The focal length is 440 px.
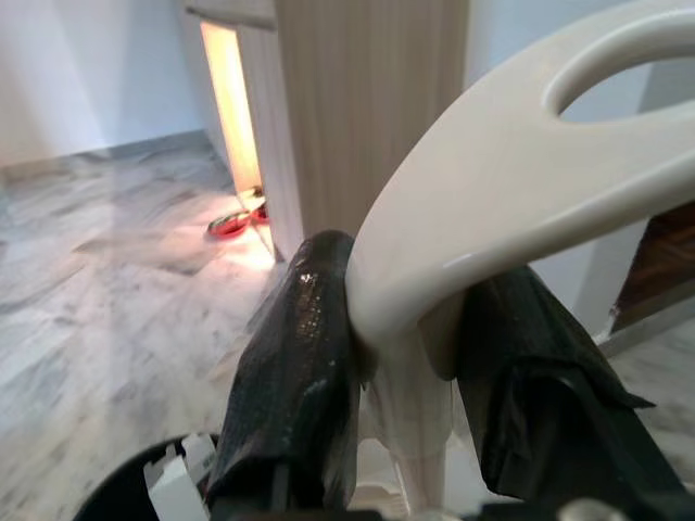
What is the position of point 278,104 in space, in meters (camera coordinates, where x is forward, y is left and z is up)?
(1.045, 0.169, 0.363)

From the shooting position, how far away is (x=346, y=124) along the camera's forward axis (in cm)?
105.7

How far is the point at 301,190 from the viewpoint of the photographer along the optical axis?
1091 millimetres

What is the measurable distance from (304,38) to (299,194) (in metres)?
0.35

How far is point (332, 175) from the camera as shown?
1100mm

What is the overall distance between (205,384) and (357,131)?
0.76 metres

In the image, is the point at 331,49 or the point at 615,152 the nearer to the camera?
the point at 615,152

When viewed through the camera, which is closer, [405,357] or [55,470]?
[405,357]

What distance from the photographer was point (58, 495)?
93.7cm

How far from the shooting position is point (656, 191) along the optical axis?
6.4cm

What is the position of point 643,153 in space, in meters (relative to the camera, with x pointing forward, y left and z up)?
(0.066, -0.044, 0.016)

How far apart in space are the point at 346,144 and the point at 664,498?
103.1cm

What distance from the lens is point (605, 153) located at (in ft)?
0.23

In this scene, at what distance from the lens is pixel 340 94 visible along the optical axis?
3.347 feet

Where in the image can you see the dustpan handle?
(512, 206)

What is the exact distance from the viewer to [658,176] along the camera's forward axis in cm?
6.4

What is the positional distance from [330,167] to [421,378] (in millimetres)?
1039
